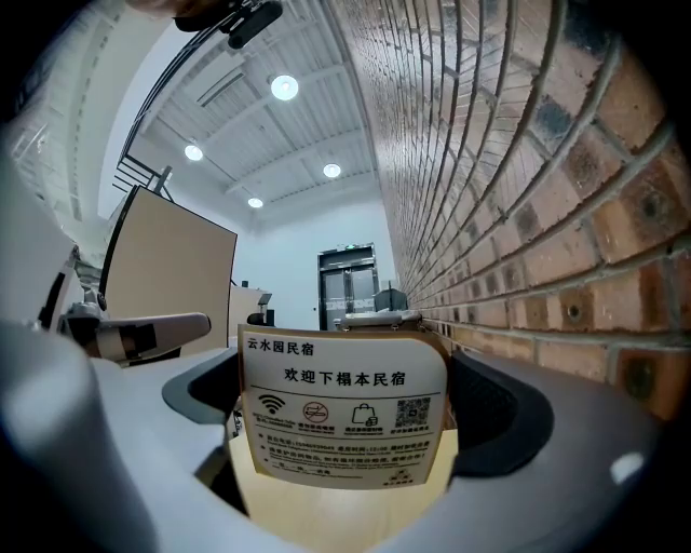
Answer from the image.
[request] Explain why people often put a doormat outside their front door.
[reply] A doormat lets people wipe dirt and water off their shoes before they come inside.
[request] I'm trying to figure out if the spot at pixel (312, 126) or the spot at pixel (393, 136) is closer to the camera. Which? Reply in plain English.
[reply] The closer one is the spot at pixel (393, 136).
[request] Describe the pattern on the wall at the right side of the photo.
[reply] rows of bricks with mortar lines
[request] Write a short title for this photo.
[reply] Gripper at a Chinese guesthouse sign
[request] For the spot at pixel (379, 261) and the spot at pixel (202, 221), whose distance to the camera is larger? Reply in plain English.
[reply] The spot at pixel (379, 261) is farther.
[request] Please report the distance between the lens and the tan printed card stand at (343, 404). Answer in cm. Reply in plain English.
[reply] About 7 cm from the camera.
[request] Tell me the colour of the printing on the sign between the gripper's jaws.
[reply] The printing on the sign is black.
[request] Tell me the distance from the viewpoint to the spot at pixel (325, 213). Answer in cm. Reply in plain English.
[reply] About 565 cm.
